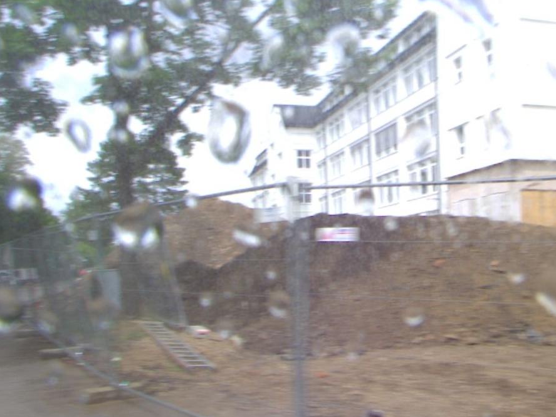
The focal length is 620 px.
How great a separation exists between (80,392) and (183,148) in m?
10.1

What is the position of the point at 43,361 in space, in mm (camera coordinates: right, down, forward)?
(-3593, 2279, 9726)

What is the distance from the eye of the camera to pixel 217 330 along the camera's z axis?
12290 mm

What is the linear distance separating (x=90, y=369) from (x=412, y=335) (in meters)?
4.87

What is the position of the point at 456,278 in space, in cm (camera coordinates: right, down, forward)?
(327, 121, 1097)

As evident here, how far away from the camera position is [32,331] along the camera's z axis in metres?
13.1

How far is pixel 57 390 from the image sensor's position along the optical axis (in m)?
7.62

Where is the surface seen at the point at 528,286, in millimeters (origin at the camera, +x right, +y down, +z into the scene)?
(4538, 1342, 10690)

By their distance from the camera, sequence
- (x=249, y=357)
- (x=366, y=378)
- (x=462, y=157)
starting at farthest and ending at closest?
(x=462, y=157), (x=249, y=357), (x=366, y=378)

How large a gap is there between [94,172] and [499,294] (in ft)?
220

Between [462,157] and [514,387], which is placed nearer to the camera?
[514,387]

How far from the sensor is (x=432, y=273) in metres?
11.1

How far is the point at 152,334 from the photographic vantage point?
1034cm

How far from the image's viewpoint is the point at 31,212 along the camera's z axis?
77681 millimetres

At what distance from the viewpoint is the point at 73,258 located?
30.4 feet

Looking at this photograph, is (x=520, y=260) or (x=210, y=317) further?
(x=210, y=317)

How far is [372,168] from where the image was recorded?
2276 inches

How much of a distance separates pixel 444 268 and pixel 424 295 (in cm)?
92

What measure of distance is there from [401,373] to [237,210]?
20.4m

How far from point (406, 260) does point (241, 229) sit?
50.2 ft

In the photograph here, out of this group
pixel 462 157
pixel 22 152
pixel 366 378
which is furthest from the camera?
pixel 22 152

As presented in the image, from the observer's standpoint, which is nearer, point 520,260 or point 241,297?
point 520,260

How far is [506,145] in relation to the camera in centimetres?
3105
